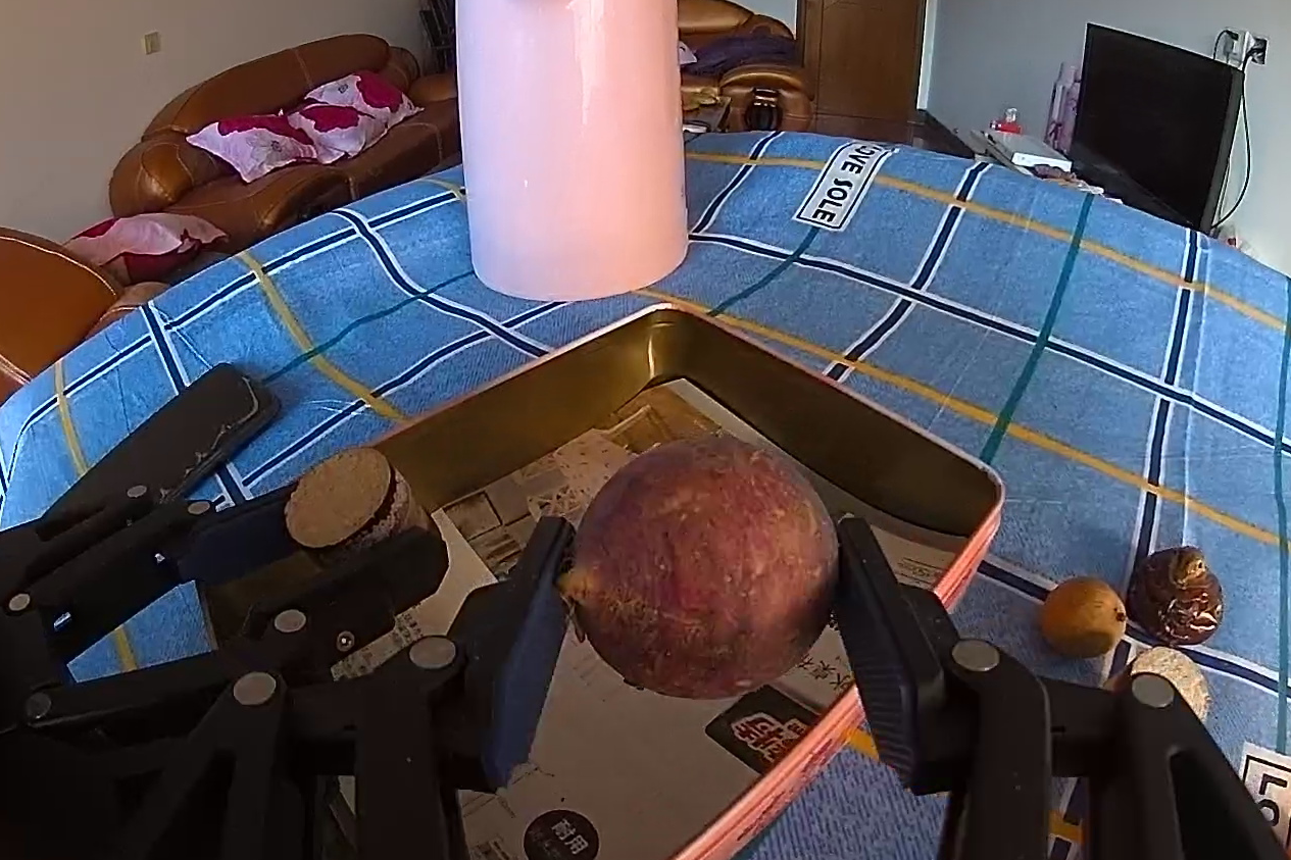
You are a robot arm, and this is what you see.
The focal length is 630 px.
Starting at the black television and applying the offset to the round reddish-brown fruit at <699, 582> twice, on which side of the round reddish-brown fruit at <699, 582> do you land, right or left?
left
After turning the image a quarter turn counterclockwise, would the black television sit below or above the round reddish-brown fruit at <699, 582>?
above
